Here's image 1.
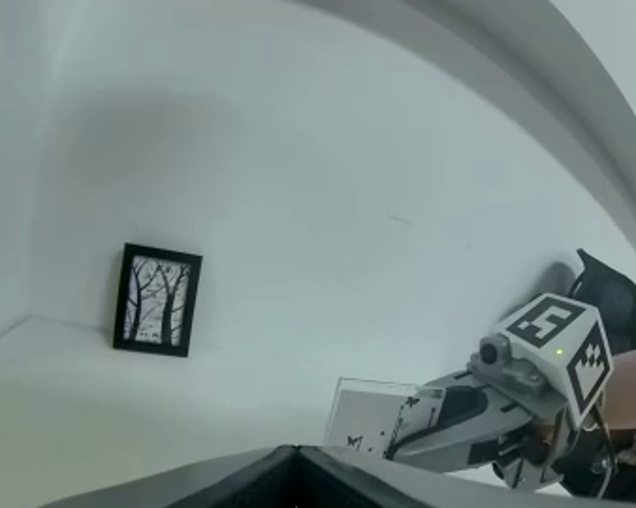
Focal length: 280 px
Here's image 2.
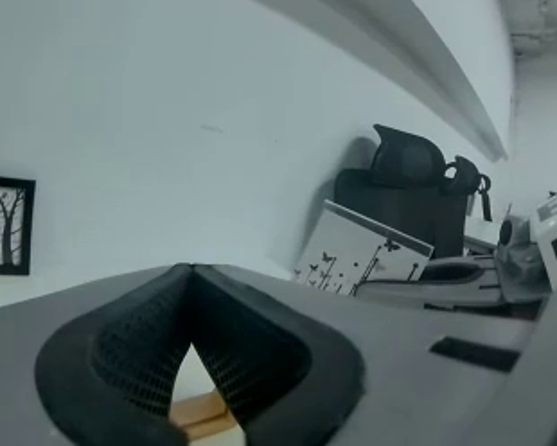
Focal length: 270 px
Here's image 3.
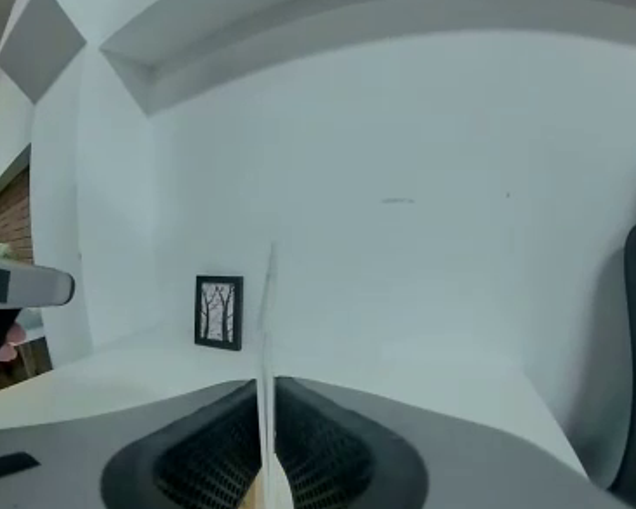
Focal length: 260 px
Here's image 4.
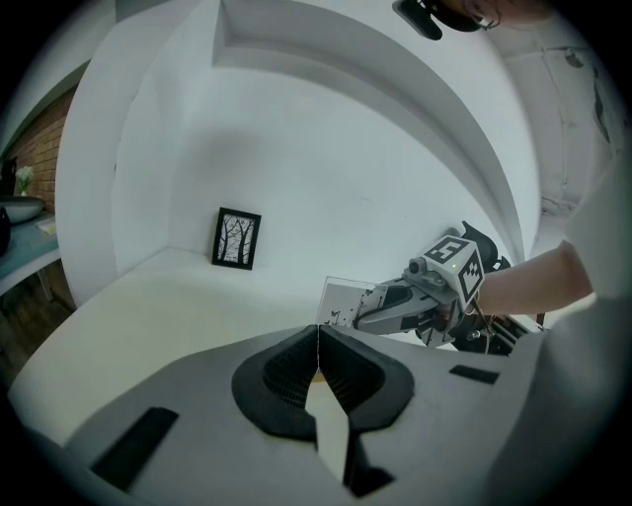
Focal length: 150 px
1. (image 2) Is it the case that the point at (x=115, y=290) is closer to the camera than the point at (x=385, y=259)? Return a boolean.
true
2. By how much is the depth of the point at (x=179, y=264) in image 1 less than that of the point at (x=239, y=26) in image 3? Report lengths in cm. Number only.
8.0
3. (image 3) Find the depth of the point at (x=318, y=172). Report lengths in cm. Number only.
45.5
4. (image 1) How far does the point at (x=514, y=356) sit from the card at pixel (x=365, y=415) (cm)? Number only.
13.7
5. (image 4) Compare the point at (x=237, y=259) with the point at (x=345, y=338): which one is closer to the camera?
point at (x=345, y=338)
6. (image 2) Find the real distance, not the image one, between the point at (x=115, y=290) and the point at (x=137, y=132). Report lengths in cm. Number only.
39.0
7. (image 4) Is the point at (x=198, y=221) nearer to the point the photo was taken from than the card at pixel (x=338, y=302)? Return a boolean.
false
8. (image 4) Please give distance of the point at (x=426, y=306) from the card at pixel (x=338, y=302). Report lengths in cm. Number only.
10.7
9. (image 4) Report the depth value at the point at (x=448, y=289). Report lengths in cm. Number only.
15.0
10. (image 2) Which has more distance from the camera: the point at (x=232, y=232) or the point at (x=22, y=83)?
point at (x=232, y=232)
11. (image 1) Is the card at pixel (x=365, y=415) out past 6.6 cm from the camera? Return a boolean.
true
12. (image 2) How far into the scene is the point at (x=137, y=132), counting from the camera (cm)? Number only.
38.7
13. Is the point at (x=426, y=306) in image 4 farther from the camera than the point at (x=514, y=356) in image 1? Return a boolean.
false
